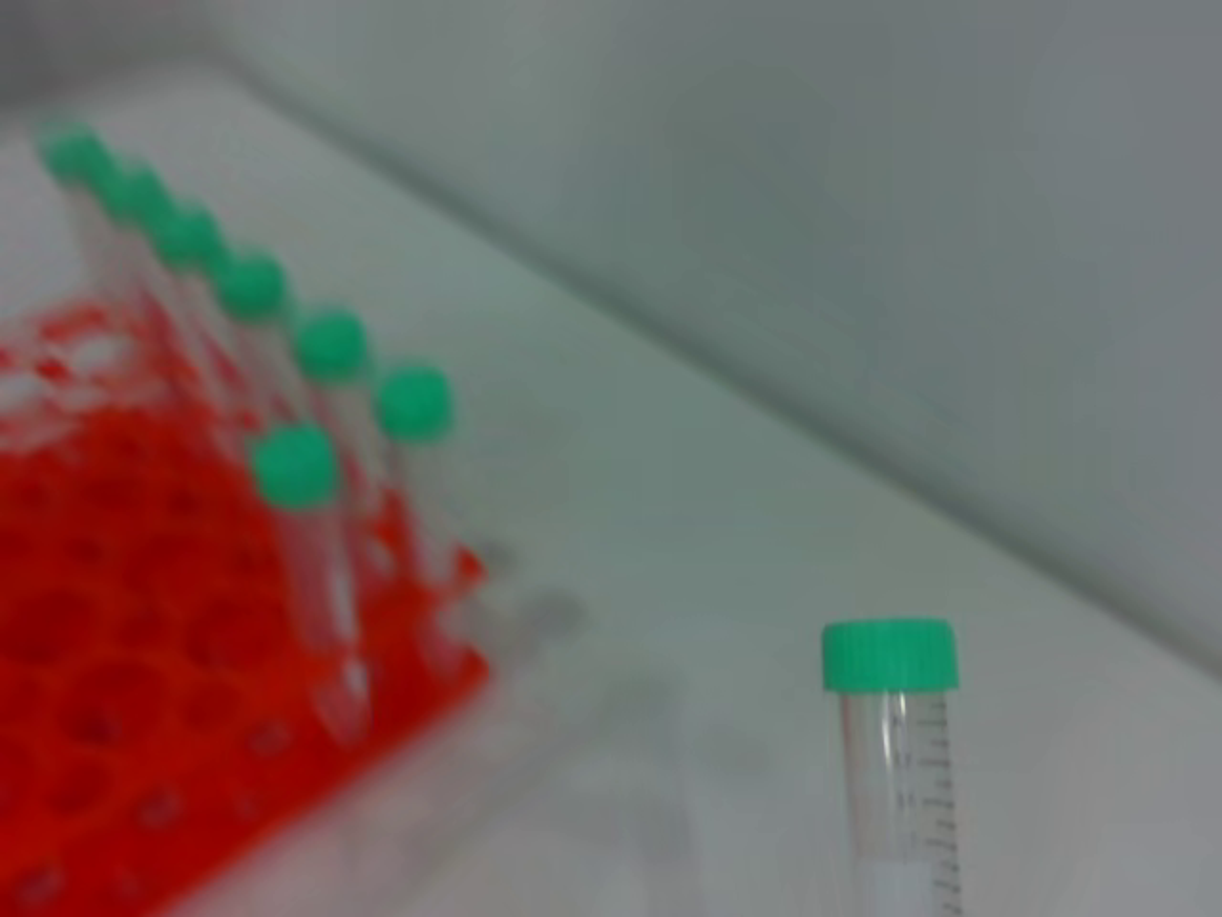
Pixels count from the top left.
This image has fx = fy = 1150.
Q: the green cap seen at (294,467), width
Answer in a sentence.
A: The width of the green cap seen at (294,467) is 20 mm.
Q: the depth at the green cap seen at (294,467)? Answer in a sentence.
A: Looking through the camera, the green cap seen at (294,467) is about 286 mm away.
